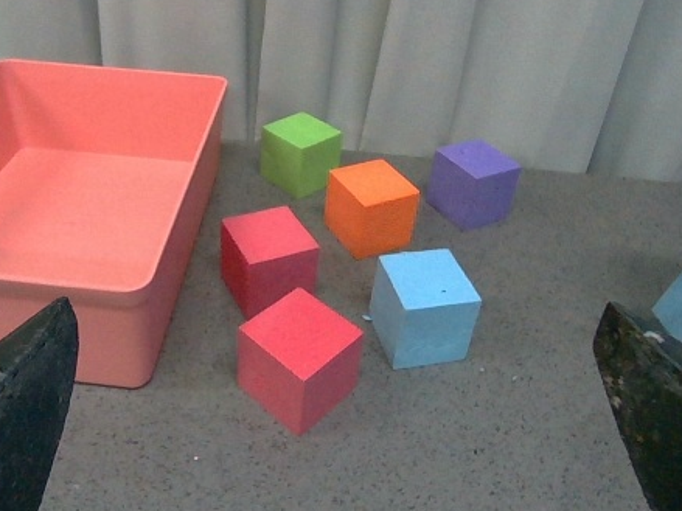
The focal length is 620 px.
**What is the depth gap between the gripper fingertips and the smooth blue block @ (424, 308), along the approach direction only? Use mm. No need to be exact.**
256

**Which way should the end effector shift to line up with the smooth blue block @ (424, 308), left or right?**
right

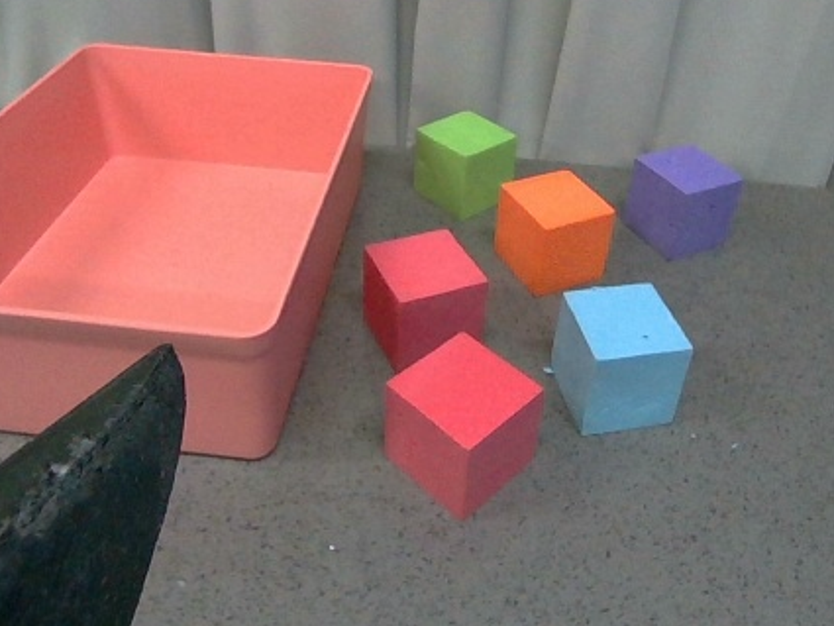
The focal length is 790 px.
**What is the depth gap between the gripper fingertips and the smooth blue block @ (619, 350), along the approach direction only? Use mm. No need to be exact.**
261

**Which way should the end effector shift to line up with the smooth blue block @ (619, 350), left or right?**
right

